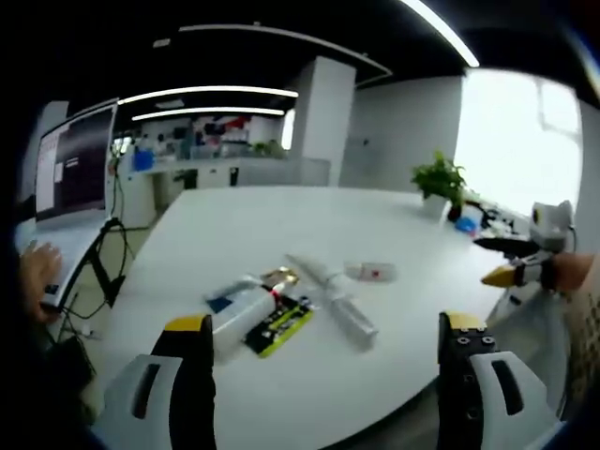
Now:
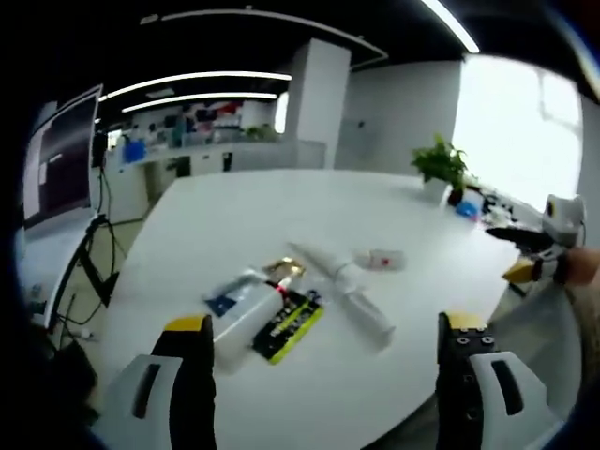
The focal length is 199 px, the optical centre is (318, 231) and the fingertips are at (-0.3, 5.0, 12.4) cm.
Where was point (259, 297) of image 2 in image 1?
[254, 299]
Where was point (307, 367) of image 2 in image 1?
[295, 363]
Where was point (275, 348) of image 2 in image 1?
[265, 344]
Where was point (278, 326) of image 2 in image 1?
[270, 326]
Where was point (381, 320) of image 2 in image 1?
[365, 325]
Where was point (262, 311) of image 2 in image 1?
[256, 311]
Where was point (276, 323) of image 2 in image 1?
[268, 324]
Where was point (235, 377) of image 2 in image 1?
[227, 368]
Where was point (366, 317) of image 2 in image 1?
[351, 322]
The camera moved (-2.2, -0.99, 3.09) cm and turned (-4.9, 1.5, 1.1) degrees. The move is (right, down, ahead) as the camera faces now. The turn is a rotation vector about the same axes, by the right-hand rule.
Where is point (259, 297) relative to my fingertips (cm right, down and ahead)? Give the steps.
Match in image 1: (254, 299)
Lens distortion: too large to triangulate
Depth by eye ≈ 23.9 cm
Right of the camera ≈ -7.7 cm
Down from the camera ≈ 8.6 cm
From the fingertips = (right, down, depth) - fingertips = (-7.7, 8.6, 23.9) - (-0.3, 5.0, 12.4) = (-7.4, 3.6, 11.5) cm
If I closed now, would that point be between the fingertips? no
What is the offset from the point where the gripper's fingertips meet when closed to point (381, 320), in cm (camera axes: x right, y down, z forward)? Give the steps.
Match in image 1: (365, 325)
Lens distortion: too large to triangulate
Depth by eye ≈ 24.1 cm
Right of the camera ≈ 8.4 cm
Down from the camera ≈ 12.0 cm
From the fingertips = (right, down, depth) - fingertips = (8.4, 12.0, 24.1) - (-0.3, 5.0, 12.4) = (8.7, 7.0, 11.7) cm
If I closed now, would that point be between the fingertips? no
